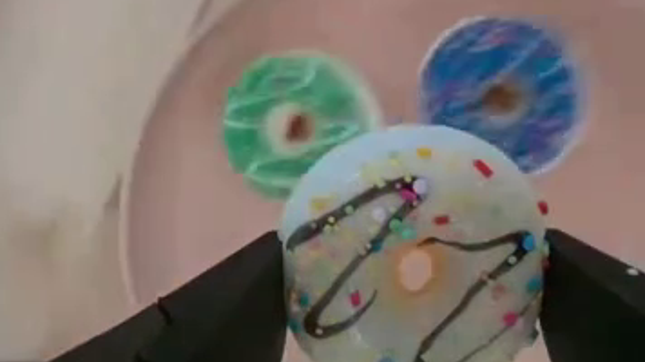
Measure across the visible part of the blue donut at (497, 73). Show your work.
Actual span ≈ 4.7 cm
Edge pixels: (433, 48), (580, 122)
Apparent span = √((580 - 433)² + (122 - 48)²) = 165 px
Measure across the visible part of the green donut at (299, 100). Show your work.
Actual span ≈ 4.7 cm
Edge pixels: (230, 158), (348, 68)
Apparent span = √((348 - 230)² + (158 - 68)²) = 148 px
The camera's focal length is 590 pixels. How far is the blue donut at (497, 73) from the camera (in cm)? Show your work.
Distance from the camera = focal length · actual span / apparent span = 590 · 4.7 / 165 = 16.8 cm
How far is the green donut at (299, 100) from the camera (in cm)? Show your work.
Distance from the camera = focal length · actual span / apparent span = 590 · 4.7 / 148 = 18.7 cm
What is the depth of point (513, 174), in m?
0.099
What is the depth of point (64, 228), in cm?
22.5
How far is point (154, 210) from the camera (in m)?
0.196
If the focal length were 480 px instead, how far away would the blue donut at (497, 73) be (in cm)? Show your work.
Distance from the camera = focal length · actual span / apparent span = 480 · 4.7 / 165 = 13.7 cm
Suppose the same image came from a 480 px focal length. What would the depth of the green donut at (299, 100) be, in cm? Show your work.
Distance from the camera = focal length · actual span / apparent span = 480 · 4.7 / 148 = 15.2 cm
